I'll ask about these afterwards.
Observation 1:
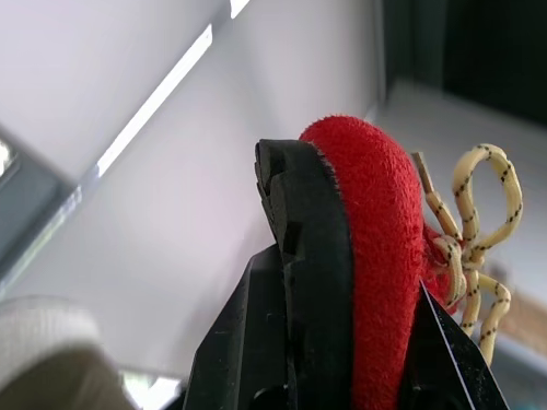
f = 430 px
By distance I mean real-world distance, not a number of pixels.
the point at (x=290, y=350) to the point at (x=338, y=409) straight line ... 1 centimeter
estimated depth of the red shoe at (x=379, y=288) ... 6 centimeters
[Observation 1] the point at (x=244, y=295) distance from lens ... 7 centimeters
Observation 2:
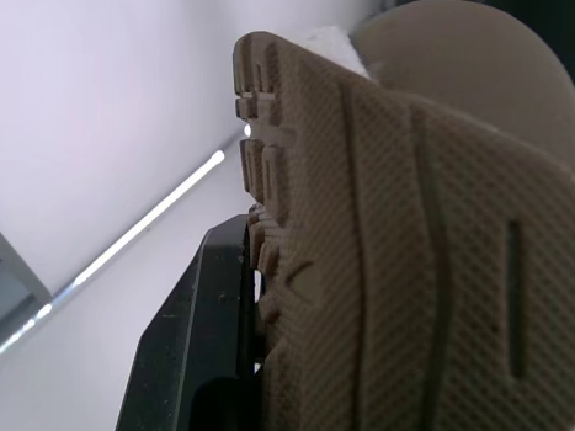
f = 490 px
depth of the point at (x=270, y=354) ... 6 centimeters
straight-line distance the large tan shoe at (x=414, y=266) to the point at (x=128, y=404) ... 4 centimeters
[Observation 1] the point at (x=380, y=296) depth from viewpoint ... 6 centimeters
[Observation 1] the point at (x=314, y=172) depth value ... 7 centimeters
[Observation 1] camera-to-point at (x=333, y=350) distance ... 6 centimeters
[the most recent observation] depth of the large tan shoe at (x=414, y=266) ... 5 centimeters
